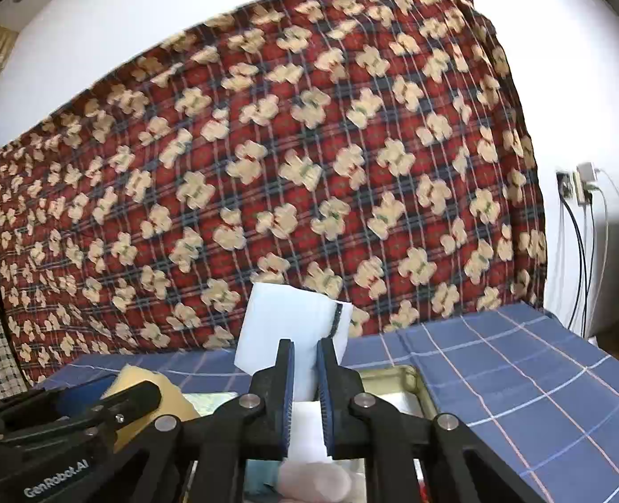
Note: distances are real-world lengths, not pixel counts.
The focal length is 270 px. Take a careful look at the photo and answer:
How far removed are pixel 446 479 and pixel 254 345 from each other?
0.396 ft

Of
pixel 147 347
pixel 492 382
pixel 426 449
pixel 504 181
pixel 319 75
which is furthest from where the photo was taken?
pixel 147 347

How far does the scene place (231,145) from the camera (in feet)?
1.50

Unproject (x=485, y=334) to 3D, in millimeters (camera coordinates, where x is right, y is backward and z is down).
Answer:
(321, -402, 142)

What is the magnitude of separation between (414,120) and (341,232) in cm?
27.0

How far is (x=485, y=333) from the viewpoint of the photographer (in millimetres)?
409

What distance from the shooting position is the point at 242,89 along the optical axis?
18.27 inches

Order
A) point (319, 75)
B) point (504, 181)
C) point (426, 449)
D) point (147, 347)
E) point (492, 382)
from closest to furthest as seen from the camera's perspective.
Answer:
point (426, 449) < point (492, 382) < point (319, 75) < point (504, 181) < point (147, 347)

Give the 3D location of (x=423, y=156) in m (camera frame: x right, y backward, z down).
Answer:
(0.217, -0.468, -0.185)

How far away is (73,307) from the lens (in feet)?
1.71

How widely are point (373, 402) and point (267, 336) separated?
7.9cm

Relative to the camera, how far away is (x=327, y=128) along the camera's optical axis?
0.47 m

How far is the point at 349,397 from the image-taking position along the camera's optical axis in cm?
7.8

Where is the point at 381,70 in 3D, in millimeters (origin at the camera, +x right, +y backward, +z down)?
(147, -452, -370)

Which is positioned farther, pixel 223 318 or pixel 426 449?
pixel 223 318

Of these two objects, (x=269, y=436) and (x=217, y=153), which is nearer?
(x=269, y=436)

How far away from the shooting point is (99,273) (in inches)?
19.36

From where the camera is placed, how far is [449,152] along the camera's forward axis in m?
0.46

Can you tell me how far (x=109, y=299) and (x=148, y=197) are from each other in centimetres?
26.2

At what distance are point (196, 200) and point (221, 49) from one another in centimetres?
33.5

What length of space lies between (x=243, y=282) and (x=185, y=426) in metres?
0.45

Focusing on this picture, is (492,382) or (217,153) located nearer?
(492,382)

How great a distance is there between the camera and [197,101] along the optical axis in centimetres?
46.9
